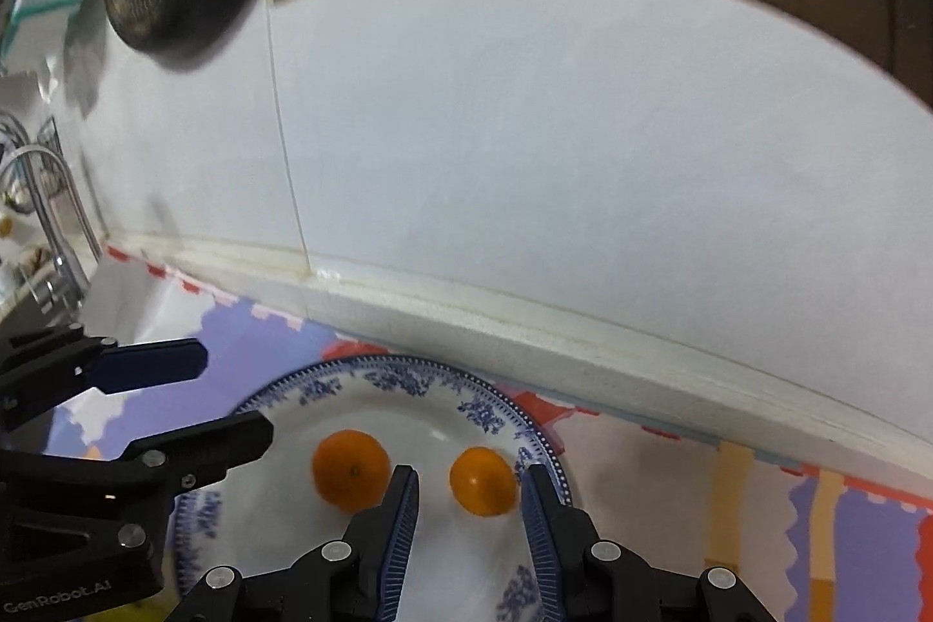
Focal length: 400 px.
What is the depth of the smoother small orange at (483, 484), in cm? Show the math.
Actual span ≈ 3.5 cm
Opposite edges: (483, 447), (483, 517)
Apparent span = 517 - 447 = 70 px
Distance = focal length × actual span / apparent span = 400 × 3.5 / 70 = 20.0 cm
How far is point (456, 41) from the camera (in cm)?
13.8
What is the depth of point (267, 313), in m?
0.305
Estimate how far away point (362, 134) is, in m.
0.190
